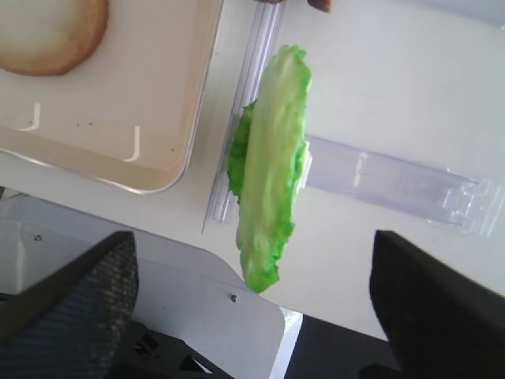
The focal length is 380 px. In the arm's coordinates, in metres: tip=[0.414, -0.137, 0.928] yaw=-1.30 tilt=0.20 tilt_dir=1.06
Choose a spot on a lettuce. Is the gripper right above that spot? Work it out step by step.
Lettuce: at (267, 153)
Going straight down, the gripper lands at: (263, 224)
Offset right in the picture ≈ 0.000 m
Offset up in the picture ≈ 0.025 m
Picture right, in the arm's axes = (cos(yaw), sin(yaw)) = (cos(-1.30), sin(-1.30)) = (0.267, -0.964)
Picture up, in the arm's axes = (-sin(yaw), cos(yaw)) = (0.964, 0.267)
Move = offset right * picture right + offset up * picture up = 0.000 * (0.267, -0.964) + 0.025 * (0.964, 0.267) = (0.024, 0.007) m
Goal = tip + move = (0.414, -0.137) + (0.024, 0.007) = (0.438, -0.130) m
Length of the move = sqrt(0.024^2 + 0.007^2) = 0.025 m
Lined up (within 0.02 m)? 0.025 >= 0.02, so no
